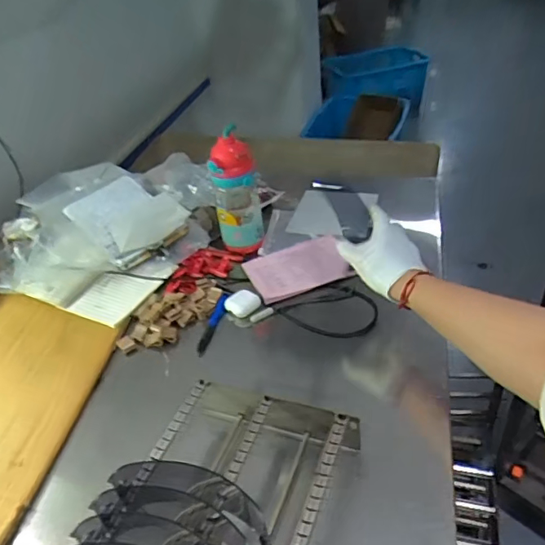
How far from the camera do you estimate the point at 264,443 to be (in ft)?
1.963

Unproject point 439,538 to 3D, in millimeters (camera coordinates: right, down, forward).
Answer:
(163, 259, 494)

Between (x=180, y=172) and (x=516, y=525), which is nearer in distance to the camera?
(x=180, y=172)

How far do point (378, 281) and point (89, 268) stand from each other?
1.608 ft

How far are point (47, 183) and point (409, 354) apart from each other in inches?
32.54

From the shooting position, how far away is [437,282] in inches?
23.54

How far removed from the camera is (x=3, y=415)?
665mm

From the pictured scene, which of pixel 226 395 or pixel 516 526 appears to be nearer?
pixel 226 395

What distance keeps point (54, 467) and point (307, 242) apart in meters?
0.538

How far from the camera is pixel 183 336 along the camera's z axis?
2.490 ft

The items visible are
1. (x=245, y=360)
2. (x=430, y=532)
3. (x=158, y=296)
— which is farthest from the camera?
(x=245, y=360)

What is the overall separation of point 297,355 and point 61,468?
2.107 feet

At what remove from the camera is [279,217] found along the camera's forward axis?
0.987 m

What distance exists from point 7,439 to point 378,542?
0.460 metres

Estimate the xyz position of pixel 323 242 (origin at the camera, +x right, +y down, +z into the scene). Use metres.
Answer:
(0.093, -0.054, 0.919)

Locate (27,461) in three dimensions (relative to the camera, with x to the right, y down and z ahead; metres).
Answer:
(-0.291, 0.224, 0.601)

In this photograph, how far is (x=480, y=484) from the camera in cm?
118.6

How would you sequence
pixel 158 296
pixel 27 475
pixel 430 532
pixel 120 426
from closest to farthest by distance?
pixel 430 532
pixel 27 475
pixel 120 426
pixel 158 296

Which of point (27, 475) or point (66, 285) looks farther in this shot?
point (66, 285)

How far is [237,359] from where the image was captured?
3.826ft

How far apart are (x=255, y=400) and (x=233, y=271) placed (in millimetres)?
317

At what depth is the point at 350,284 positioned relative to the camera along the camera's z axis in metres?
0.807

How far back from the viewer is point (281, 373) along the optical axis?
4.005ft
